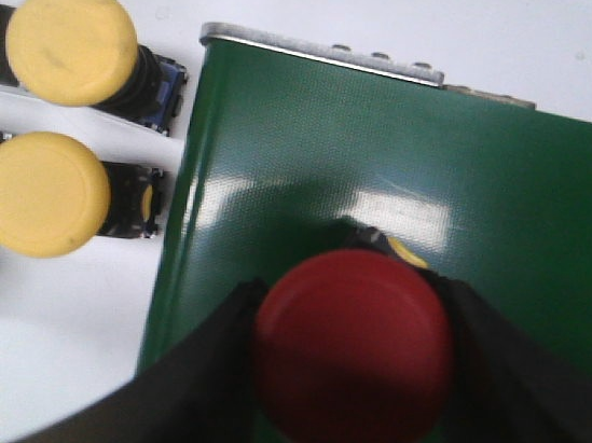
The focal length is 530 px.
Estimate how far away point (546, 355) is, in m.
0.087
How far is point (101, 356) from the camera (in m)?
0.231
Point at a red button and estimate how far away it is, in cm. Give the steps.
Position in the image: (353, 348)
Opposite edges: (253, 356), (451, 356)
Span in pixels = 451 - 253 = 198 px
Physical span: about 3.8 cm
Distance from the camera = focal length * physical span / span in pixels = 530 * 3.8 / 198 = 10.2 cm
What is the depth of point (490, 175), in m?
0.175
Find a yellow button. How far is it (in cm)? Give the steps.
Position in the image: (54, 181)
Opposite edges: (55, 134), (55, 254)
Span in pixels = 254 - 134 = 120 px
Physical span: about 3.6 cm
Distance from the camera = focal length * physical span / span in pixels = 530 * 3.6 / 120 = 15.9 cm
